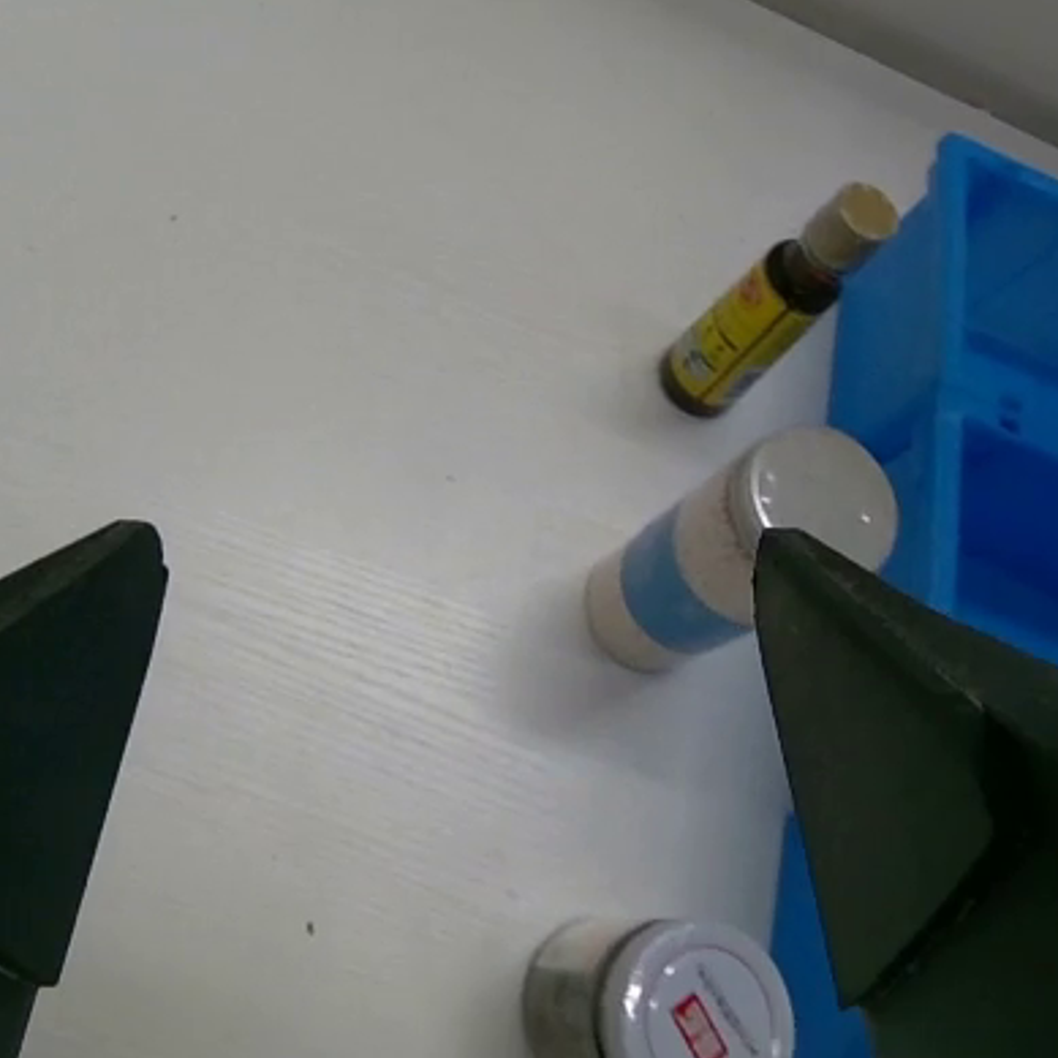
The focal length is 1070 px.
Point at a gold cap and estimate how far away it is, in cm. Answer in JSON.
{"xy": [847, 229], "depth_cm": 42.2}
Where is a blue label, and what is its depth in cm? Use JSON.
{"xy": [678, 621], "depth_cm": 41.4}
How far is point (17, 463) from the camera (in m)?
0.433
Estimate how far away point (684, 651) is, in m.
0.439
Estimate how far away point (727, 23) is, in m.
0.673
